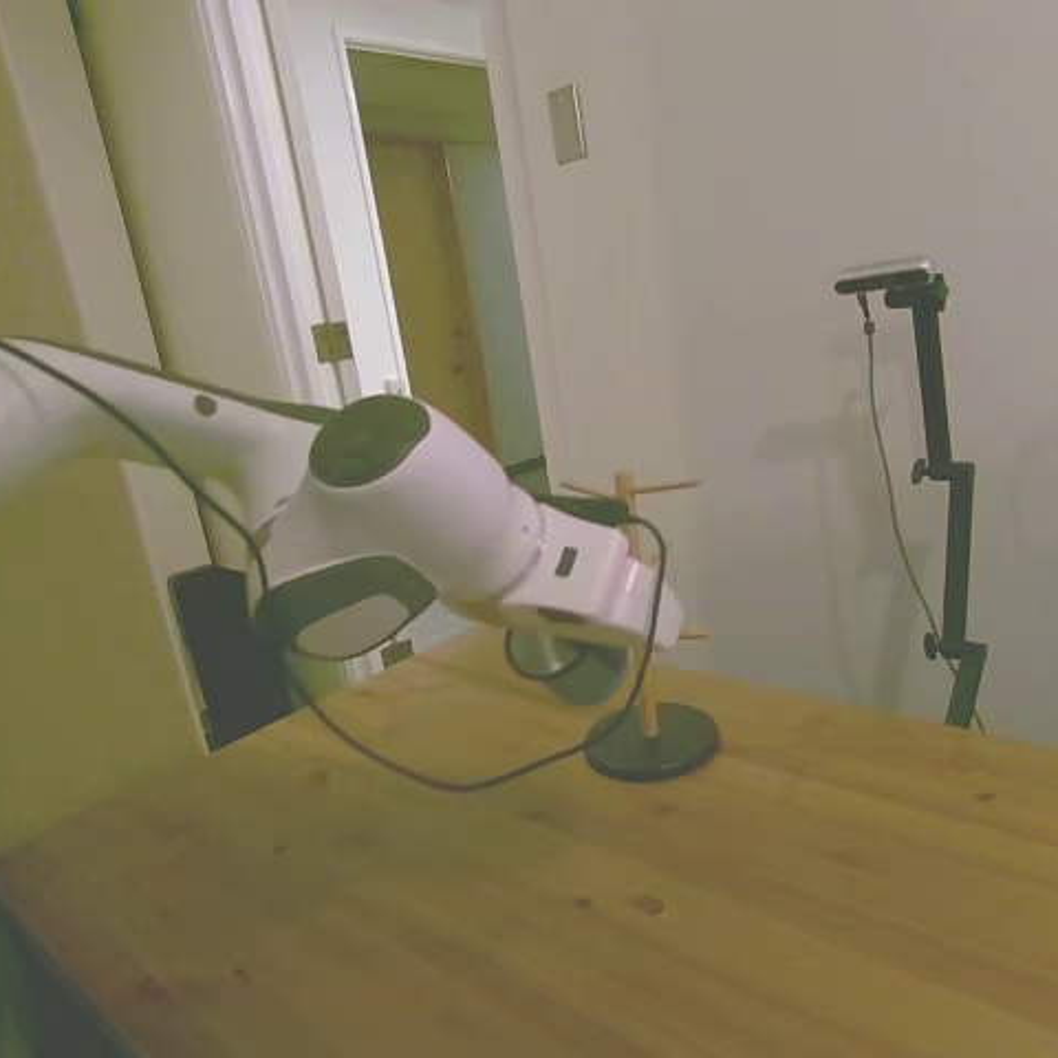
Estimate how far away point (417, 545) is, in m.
0.50
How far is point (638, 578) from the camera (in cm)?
57.8
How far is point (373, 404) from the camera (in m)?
0.49
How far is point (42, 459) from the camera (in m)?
0.43
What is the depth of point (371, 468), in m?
0.46
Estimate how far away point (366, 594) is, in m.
0.49
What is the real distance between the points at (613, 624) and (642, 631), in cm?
2.2
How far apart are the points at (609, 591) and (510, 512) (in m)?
0.08
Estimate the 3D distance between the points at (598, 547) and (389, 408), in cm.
16.2
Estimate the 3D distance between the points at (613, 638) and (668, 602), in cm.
5.0
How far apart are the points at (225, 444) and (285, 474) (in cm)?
4.2
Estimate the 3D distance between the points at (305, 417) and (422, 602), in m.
0.16
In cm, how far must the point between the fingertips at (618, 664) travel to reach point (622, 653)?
2.1
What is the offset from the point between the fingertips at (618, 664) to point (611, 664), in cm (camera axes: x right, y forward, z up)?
-0.6, -3.4, 0.5
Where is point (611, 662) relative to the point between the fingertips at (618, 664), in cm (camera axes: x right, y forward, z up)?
-0.6, -3.7, 0.8
